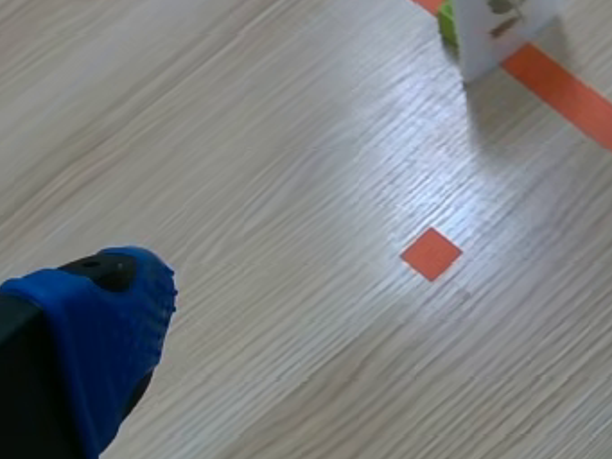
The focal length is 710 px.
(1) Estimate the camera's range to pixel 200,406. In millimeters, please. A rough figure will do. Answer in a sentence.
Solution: From the viewpoint of this photo, pixel 200,406 is 314 millimeters away.
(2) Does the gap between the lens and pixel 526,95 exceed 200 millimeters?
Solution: yes
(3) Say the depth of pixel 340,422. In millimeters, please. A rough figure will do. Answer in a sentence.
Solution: From where the picture was taken, pixel 340,422 is about 294 millimeters away.
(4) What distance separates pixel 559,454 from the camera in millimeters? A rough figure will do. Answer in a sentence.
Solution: In this image, the depth of pixel 559,454 is roughly 263 millimeters.
